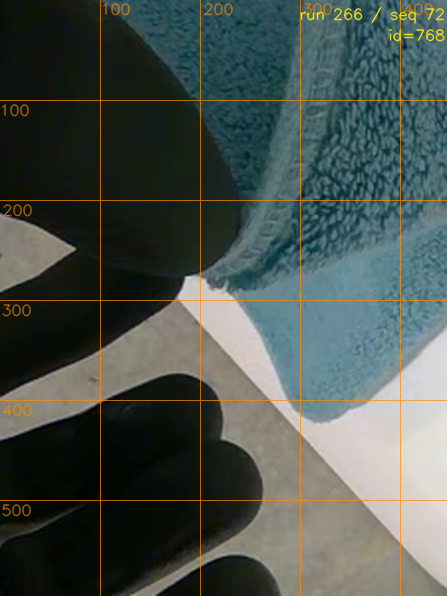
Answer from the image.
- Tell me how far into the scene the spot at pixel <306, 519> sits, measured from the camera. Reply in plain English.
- It's roughly 64.5 centimeters from the lens.
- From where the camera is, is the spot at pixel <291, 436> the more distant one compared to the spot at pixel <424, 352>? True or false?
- True.
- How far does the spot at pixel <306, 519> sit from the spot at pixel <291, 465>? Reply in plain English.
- Estimated: 4.8 centimeters.
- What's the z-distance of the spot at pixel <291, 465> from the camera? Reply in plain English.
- That's 65.6 centimeters.
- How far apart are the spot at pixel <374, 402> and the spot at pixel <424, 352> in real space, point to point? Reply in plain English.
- I get 10.8 centimeters.
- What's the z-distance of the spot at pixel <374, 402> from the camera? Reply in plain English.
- Around 46.5 centimeters.
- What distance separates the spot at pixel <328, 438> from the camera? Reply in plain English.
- I'd say 59.3 centimeters.
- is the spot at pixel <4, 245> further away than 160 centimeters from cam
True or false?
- False.
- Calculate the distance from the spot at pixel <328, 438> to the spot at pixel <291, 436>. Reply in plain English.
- About 7.3 centimeters, straight-line.
